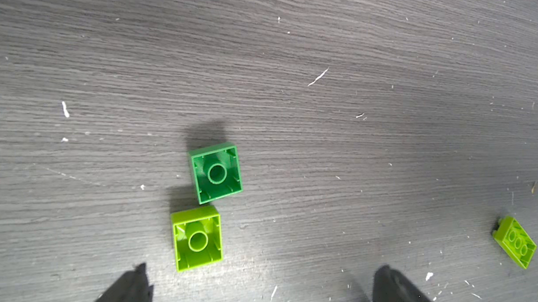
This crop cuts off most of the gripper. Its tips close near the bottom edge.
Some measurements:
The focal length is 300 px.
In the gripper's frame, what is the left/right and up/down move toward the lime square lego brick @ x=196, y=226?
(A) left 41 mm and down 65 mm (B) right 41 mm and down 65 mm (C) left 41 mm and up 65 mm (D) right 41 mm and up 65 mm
A
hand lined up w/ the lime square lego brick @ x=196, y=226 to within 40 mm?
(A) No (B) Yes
A
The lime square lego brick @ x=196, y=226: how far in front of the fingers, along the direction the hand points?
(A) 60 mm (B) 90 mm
B
